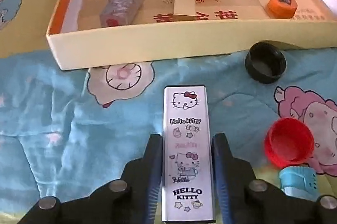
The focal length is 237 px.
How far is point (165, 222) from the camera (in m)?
0.095
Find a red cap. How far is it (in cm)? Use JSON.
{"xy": [288, 141], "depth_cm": 13.0}
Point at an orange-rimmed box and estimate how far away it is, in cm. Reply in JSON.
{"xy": [192, 42], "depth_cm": 15.7}
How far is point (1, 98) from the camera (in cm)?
12.9
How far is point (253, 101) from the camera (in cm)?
15.0
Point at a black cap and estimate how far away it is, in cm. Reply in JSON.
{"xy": [265, 63], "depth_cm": 16.5}
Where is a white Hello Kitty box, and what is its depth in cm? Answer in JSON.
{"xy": [188, 142], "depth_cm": 11.7}
